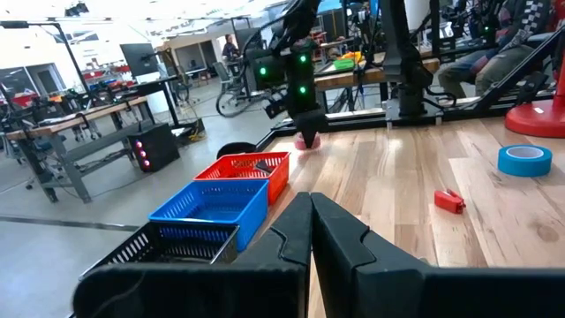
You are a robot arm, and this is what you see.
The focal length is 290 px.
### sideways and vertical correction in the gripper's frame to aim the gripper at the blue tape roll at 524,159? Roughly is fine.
Right: 32 cm and down: 8 cm

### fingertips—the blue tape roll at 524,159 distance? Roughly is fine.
Approx. 43 cm

